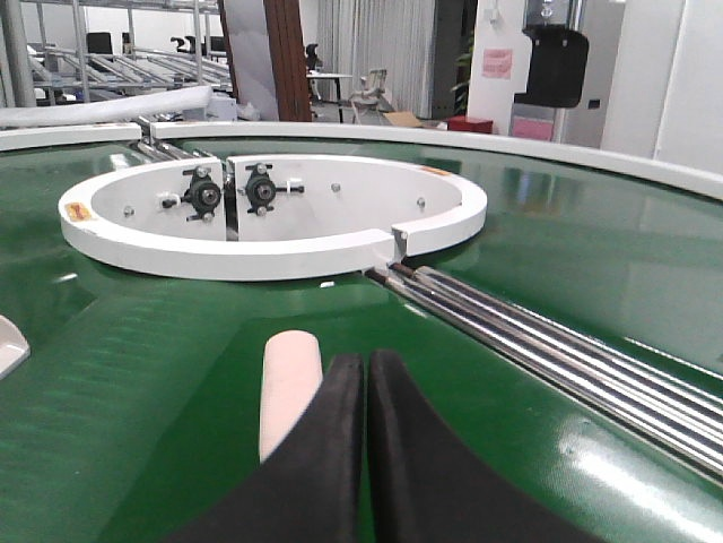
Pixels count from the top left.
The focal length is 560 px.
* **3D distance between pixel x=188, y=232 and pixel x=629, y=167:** 0.961 m
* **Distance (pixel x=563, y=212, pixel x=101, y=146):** 1.071 m
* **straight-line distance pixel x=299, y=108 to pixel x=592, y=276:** 1.552 m
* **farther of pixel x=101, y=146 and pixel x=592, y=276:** pixel x=101, y=146
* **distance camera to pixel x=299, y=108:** 2.042 m
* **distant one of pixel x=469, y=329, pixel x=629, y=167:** pixel x=629, y=167
